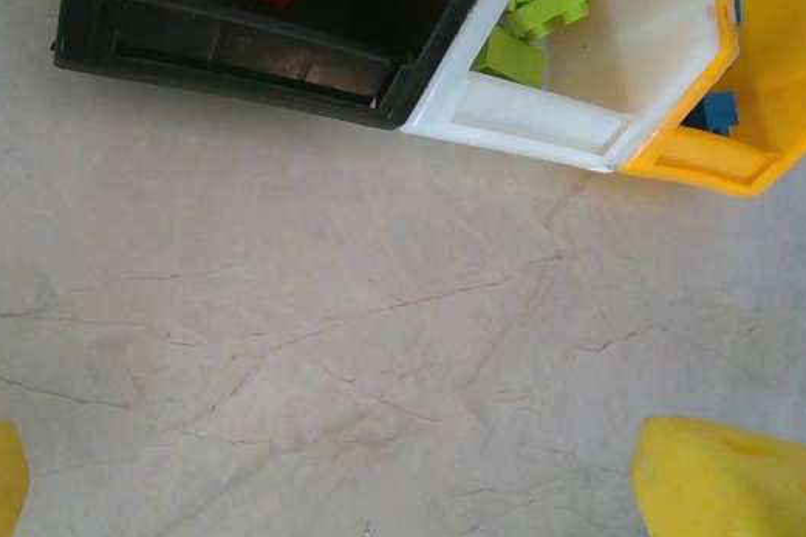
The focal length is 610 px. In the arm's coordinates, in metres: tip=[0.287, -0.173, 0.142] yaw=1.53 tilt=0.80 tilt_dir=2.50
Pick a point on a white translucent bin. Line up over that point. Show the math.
White translucent bin: pixel (625, 64)
Going straight down, the gripper lands at: (135, 389)
Error right in the picture: about 0.194 m
Error up in the picture: about 0.134 m
Picture right, in the arm's axes = (cos(yaw), sin(yaw)) = (cos(1.53), sin(1.53)) = (0.041, 0.999)
Picture up, in the arm's axes = (-sin(yaw), cos(yaw)) = (-0.999, 0.041)
Move = error right * picture right + error up * picture up = 0.194 * (0.041, 0.999) + 0.134 * (-0.999, 0.041) = (-0.126, 0.199) m
Goal = tip + move = (0.287, -0.173) + (-0.126, 0.199) = (0.161, 0.026) m
Length of the move = sqrt((-0.126)^2 + 0.199^2) = 0.236 m
Lined up already (within 0.02 m)? 0.236 >= 0.02, so no
